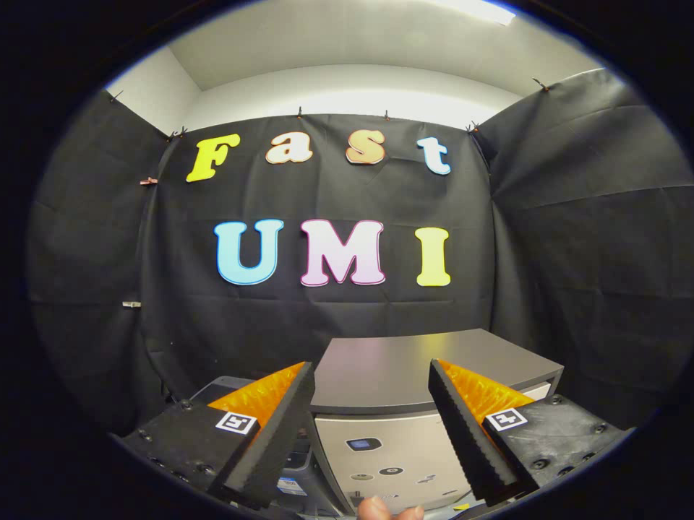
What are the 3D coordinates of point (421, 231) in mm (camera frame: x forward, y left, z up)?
(1040, -339, 153)

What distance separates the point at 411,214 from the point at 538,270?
64.4 cm

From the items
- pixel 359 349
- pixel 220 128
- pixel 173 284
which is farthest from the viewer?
pixel 220 128

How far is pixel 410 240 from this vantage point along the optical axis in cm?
103.6

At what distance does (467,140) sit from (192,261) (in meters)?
1.620

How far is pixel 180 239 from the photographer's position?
0.951 m

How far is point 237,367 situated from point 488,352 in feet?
3.255

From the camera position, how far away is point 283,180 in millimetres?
1033

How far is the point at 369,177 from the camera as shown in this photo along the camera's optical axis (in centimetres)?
106.8

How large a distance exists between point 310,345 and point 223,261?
1.868 feet

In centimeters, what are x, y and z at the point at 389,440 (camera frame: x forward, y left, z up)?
(22.4, -4.8, -27.9)

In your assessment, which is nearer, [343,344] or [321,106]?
[343,344]

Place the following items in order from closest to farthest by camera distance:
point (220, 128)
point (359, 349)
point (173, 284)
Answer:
point (359, 349) → point (173, 284) → point (220, 128)

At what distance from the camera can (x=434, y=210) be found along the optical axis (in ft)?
3.463

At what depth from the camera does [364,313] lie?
0.976 m

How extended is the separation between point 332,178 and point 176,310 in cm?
104.0

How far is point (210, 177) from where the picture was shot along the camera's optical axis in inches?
39.85

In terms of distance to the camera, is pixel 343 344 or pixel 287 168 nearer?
pixel 343 344

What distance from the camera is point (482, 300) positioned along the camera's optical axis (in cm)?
96.0

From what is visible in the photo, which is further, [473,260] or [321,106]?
[321,106]

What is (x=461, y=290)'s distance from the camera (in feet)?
3.228

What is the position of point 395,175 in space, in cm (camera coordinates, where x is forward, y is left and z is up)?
(106.5, -22.3, 47.5)

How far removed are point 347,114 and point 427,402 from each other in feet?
4.798
